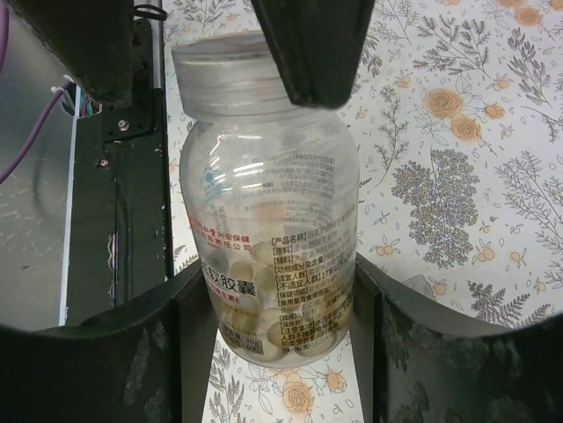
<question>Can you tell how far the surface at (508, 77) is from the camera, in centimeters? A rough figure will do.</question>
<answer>39 centimeters.</answer>
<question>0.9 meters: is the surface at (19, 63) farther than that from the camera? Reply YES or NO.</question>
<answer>NO.</answer>
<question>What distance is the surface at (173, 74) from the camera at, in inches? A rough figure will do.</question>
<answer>19 inches.</answer>
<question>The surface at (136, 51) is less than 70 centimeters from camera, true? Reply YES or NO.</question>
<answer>YES.</answer>
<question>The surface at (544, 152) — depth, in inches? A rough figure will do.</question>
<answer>14 inches.</answer>
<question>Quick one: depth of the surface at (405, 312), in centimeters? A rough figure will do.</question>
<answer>8 centimeters.</answer>
